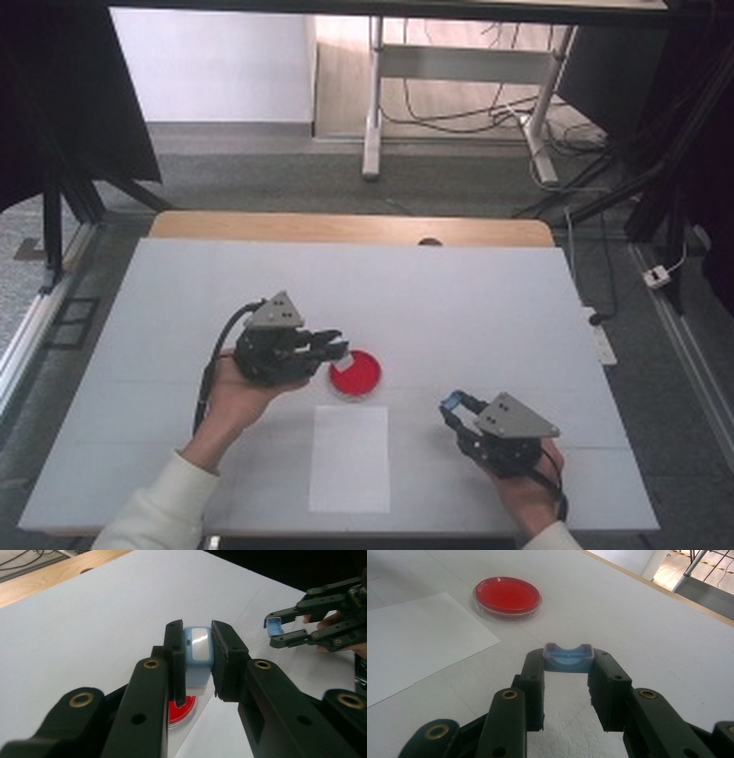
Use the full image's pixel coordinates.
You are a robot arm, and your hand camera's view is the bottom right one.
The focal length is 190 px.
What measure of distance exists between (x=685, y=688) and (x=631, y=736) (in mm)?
172

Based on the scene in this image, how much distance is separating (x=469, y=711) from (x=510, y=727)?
10.0 centimetres

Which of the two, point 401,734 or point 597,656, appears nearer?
point 597,656

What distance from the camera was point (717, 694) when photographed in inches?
7.70

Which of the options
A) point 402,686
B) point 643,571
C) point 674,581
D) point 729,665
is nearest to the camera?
point 402,686

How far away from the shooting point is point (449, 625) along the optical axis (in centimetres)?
18.6

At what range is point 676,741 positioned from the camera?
44 mm

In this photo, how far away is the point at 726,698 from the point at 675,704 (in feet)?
0.225

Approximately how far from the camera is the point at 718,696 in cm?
19.5

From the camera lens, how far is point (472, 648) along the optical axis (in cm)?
17.2

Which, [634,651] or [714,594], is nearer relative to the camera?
[634,651]

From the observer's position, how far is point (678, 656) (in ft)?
0.750

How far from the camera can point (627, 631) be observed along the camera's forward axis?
9.56 inches

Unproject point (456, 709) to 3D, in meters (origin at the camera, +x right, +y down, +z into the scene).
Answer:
(-0.066, 0.039, 0.132)

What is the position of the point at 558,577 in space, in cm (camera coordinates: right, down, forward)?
(1.4, -12.7, 31.4)

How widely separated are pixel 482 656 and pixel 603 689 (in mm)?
125

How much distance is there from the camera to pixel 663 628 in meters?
0.266
